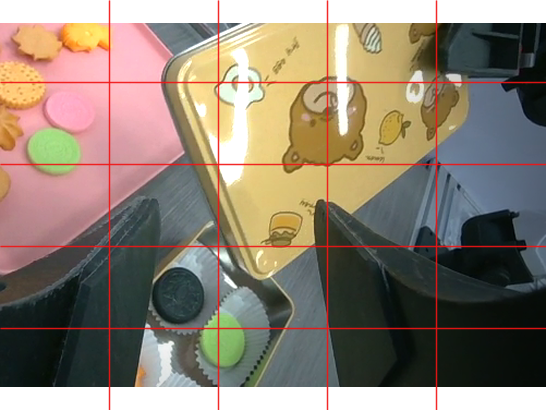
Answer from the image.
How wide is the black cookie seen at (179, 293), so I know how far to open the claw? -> 1.8 inches.
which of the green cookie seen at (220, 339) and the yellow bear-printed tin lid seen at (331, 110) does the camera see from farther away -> The green cookie.
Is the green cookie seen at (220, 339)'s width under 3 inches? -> Yes.
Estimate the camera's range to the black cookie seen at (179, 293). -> 14.3 inches.
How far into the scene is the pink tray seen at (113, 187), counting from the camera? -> 15.5 inches.
